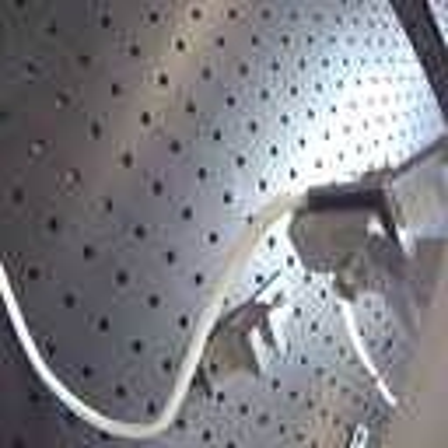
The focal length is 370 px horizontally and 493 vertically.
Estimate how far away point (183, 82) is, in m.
0.246
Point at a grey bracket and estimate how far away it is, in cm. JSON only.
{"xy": [243, 344], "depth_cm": 25.3}
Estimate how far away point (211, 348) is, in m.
0.254
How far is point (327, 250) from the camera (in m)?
0.120
